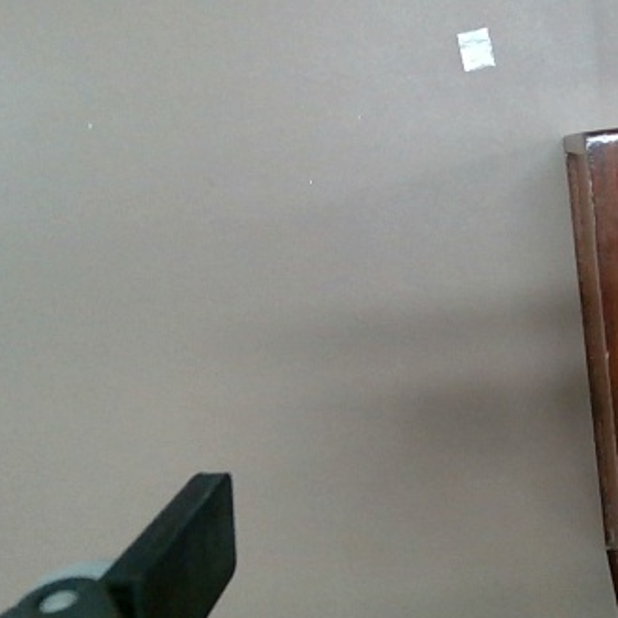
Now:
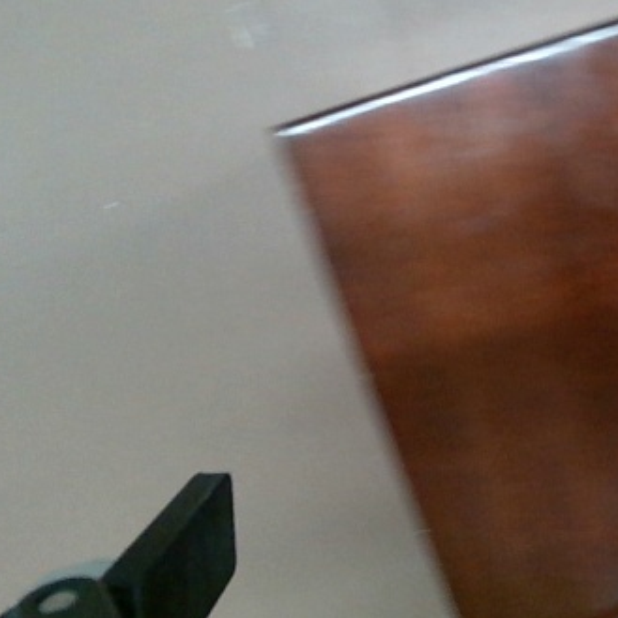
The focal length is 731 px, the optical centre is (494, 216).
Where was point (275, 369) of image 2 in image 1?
[422, 358]
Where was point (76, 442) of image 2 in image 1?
[221, 392]
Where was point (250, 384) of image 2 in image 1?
[396, 368]
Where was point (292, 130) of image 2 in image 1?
[596, 138]
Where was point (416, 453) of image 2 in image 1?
out of view
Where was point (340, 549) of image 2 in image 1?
[441, 541]
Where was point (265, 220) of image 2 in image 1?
[446, 222]
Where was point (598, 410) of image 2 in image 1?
out of view
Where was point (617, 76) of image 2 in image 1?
out of view
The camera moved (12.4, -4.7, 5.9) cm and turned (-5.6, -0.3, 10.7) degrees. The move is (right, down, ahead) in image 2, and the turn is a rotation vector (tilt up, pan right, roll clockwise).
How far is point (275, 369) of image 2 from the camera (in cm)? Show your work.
Same point in image 1: (422, 358)
Lens distortion: small
With the camera's turn undone = (422, 358) rotated by (5.6, 0.3, -10.7) degrees = (447, 296)
Disparity in x = 447 - 275 = 172 px
Pixels from centre = 447 - 494 = -47 px
Depth = (focal length · move right - pixels from centre · move ahead) / disparity = (731 · 12.4 - (-47) · 5.9) / 172 = (9064.4 - (-277.3)) / 172 = 9341.7 / 172 = 54.3 cm
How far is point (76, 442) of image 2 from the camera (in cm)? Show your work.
Same point in image 1: (221, 392)
Lens distortion: small
With the camera's turn undone = (221, 392) rotated by (5.6, 0.3, -10.7) degrees = (261, 364)
Disparity in x = 261 - 76 = 185 px
Pixels from centre = 261 - 494 = -233 px
Depth = (focal length · move right - pixels from centre · move ahead) / disparity = (731 · 12.4 - (-233) · 5.9) / 185 = (9064.4 - (-1374.7)) / 185 = 10439.1 / 185 = 56.4 cm
